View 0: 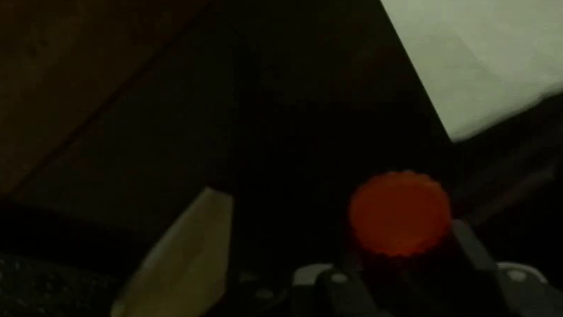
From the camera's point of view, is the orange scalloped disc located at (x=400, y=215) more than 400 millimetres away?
No
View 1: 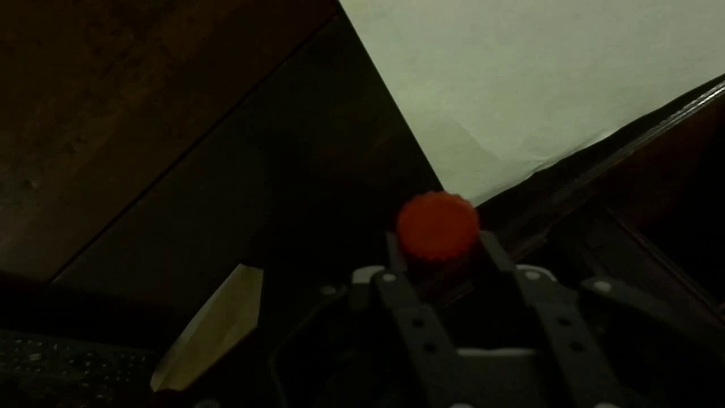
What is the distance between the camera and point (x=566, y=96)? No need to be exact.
Point (x=566, y=96) sits about 294 millimetres away.
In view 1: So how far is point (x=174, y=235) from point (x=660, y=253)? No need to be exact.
They're about 349 millimetres apart.
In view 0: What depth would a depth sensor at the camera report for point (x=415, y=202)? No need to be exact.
Roughly 154 millimetres from the viewpoint.
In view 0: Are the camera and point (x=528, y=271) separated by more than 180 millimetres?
No
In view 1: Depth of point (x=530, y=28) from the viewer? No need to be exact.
The camera is 263 millimetres from point (x=530, y=28).
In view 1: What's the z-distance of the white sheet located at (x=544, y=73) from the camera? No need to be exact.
Looks like 282 millimetres.
